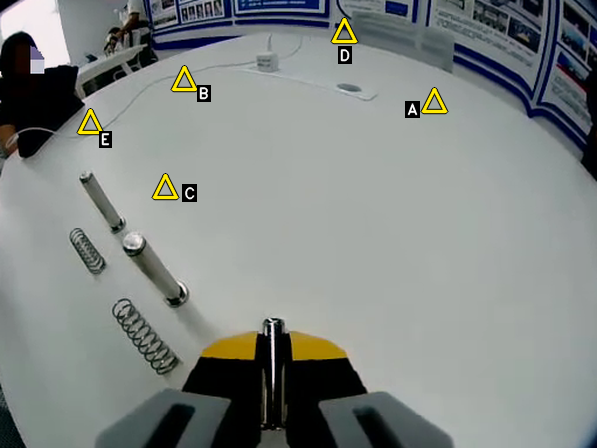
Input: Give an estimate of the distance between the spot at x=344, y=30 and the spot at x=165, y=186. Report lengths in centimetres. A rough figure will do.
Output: Estimated: 221 centimeters.
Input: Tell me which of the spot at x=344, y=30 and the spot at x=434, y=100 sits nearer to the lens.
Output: The spot at x=434, y=100, I think.
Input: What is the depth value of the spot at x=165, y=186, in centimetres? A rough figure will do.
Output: Maybe 20 centimeters.
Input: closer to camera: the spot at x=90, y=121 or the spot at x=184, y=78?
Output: I'd say the spot at x=90, y=121.
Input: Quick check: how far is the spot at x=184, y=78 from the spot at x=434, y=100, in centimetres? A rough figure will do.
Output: 51 centimeters
